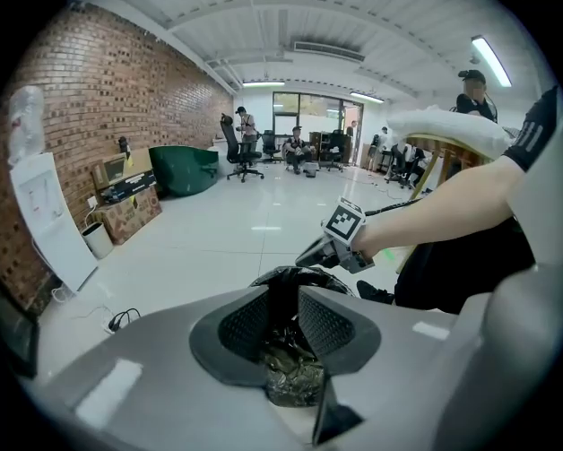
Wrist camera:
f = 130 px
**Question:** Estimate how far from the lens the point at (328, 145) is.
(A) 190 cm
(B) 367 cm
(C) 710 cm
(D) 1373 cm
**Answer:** B

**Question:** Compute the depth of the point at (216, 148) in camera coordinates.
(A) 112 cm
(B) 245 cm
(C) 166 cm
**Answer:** B

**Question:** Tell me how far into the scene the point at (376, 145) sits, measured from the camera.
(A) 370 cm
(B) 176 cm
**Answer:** A

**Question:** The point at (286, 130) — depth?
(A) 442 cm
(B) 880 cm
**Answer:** A

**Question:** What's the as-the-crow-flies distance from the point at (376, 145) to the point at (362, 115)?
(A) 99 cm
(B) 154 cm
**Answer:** B

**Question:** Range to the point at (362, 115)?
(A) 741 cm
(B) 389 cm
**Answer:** B

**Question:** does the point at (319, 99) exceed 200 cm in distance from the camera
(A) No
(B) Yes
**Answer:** B

